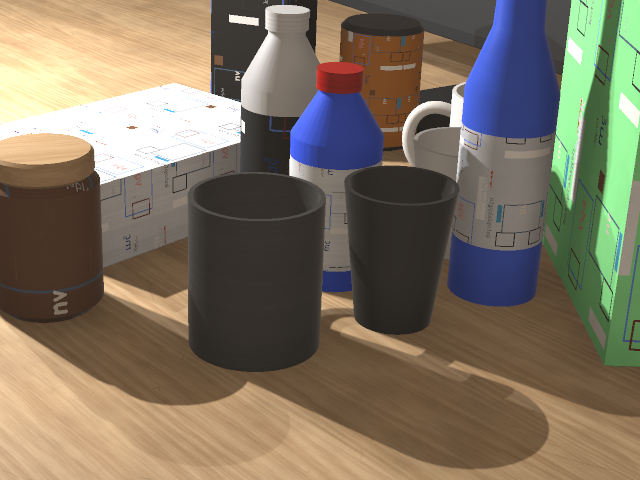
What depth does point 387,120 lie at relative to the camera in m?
1.032

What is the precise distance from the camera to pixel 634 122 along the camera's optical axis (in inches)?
25.41

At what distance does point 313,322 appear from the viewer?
681 mm

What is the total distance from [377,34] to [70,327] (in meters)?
0.422

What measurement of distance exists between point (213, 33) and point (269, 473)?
1.712 feet

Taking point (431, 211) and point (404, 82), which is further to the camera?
point (404, 82)

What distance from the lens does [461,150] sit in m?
0.745

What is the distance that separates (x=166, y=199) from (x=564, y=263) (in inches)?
10.98

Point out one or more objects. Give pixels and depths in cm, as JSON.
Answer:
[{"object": "can", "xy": [386, 67], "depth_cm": 101.3}, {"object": "jar", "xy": [49, 228], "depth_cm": 68.6}]

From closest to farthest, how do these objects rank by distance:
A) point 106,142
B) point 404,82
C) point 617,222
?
1. point 617,222
2. point 106,142
3. point 404,82

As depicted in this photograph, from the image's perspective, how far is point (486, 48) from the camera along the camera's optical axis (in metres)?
0.720

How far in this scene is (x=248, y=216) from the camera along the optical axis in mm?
714

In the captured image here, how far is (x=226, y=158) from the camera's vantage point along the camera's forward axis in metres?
0.855

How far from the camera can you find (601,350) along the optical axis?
698mm

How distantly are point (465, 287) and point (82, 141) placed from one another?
0.263 m

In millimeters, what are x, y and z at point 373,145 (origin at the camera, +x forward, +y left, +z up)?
(743, -34, 60)

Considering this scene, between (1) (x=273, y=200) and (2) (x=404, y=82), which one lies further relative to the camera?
(2) (x=404, y=82)

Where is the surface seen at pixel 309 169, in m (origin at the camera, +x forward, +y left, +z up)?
(0.744, 0.007, 0.045)
